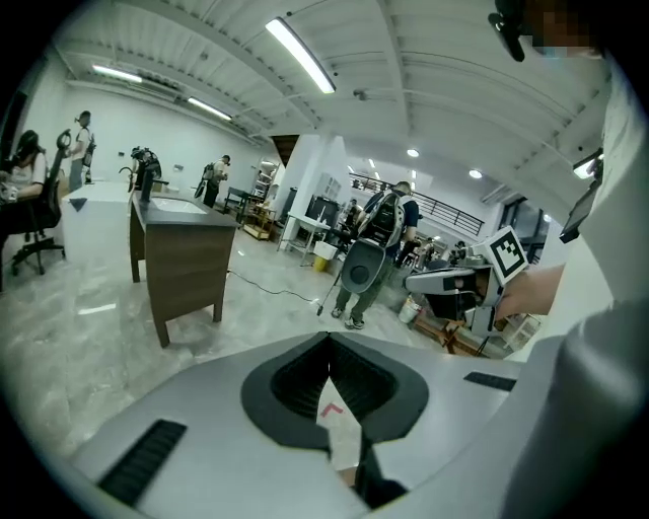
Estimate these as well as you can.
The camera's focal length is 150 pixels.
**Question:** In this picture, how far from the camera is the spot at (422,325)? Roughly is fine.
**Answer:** ~1.9 m.

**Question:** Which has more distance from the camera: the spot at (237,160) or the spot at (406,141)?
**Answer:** The spot at (237,160).

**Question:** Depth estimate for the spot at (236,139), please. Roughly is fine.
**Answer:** ~3.6 m.

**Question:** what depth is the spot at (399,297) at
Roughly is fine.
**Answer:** ~2.3 m.

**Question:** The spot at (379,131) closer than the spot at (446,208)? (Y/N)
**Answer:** Y.

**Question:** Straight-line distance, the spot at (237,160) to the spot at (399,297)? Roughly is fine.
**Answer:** ~5.7 m.

